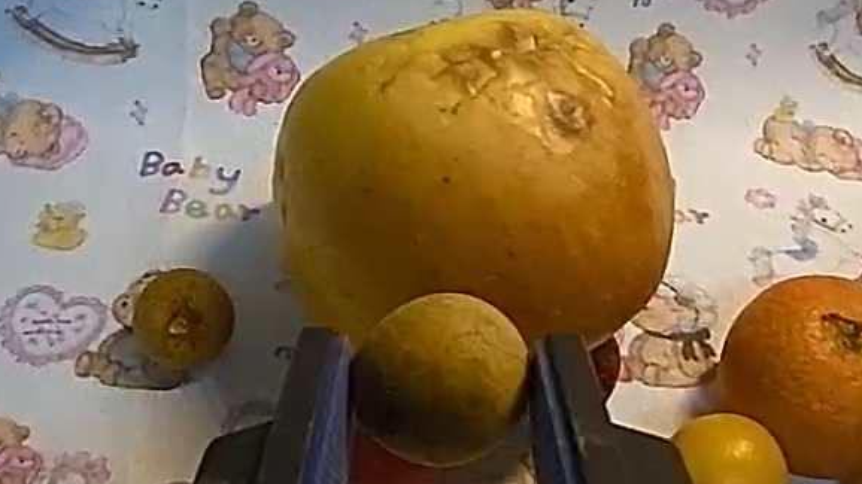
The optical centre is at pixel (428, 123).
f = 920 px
Q: Taking the camera as the origin, where is the large yellow grapefruit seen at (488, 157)? Express it as x, y, z in inches along x right, y down, z forward.
A: 0.4, 0.2, 6.4
